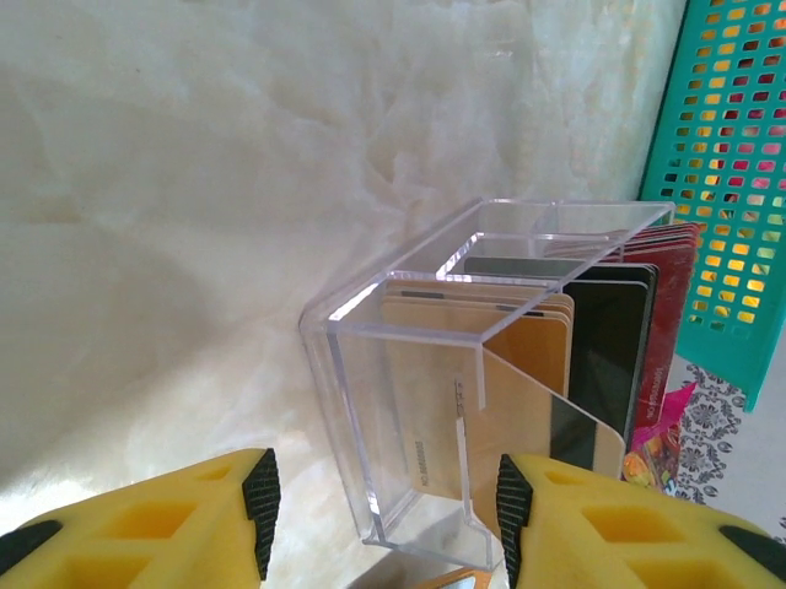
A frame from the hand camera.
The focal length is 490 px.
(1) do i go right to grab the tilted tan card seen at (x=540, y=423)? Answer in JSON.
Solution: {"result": true}
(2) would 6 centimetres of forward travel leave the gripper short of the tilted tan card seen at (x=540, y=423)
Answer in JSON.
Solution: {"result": false}
